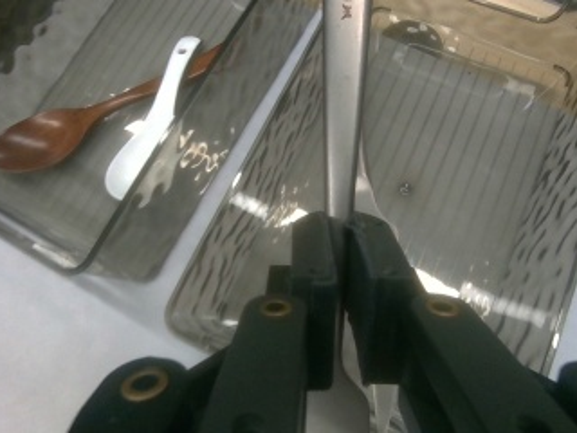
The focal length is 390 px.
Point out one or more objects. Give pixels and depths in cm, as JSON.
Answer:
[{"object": "wooden spoon", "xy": [47, 136], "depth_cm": 26.5}]

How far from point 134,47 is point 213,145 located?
12.2 cm

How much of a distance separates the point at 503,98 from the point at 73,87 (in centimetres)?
31.0

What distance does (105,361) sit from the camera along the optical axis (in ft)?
0.814

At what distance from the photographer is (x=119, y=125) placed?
284 millimetres

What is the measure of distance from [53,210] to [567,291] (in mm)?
304

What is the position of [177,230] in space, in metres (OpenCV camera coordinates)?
(-0.070, 0.009, 0.253)

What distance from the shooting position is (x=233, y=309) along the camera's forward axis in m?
0.246

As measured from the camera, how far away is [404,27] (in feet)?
0.917

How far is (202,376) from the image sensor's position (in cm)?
6.3

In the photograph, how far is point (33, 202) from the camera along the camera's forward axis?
0.278 m

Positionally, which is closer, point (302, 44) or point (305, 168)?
point (305, 168)

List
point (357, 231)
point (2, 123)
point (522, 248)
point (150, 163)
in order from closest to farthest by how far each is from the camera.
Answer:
point (357, 231) → point (150, 163) → point (522, 248) → point (2, 123)

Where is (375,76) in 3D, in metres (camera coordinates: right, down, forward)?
(0.062, -0.099, 0.274)

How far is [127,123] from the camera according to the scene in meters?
0.284

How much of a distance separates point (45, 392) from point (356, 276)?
0.250m

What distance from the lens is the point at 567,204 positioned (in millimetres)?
191
